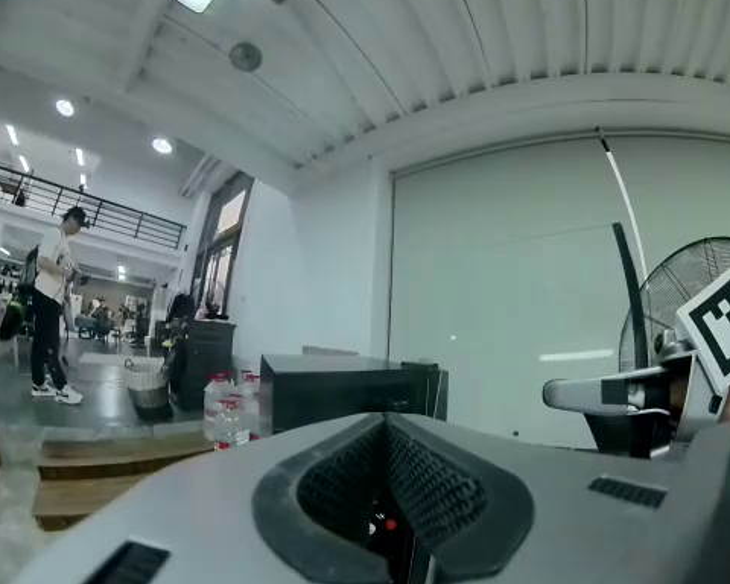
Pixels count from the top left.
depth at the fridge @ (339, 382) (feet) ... 1.7
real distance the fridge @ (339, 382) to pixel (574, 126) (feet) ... 7.7
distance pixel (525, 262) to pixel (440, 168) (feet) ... 3.8
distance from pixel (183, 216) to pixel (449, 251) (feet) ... 26.4
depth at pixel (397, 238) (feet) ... 6.6
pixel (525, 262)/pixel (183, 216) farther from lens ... pixel (183, 216)
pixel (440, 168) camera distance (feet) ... 6.2
